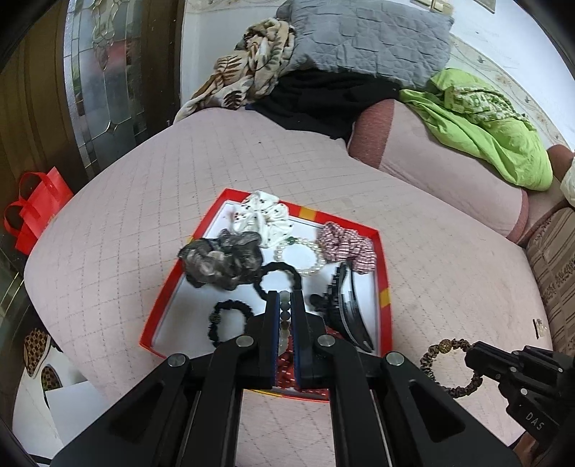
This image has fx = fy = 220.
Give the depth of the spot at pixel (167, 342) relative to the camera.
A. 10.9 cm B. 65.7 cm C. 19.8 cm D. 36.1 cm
C
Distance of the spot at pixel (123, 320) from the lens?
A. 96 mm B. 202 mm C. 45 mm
B
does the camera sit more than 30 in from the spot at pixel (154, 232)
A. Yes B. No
B
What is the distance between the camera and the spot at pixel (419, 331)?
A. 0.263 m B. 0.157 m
A
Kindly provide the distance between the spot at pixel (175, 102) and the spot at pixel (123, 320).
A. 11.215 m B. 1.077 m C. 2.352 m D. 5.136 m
B
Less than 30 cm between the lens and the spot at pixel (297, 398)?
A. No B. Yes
B
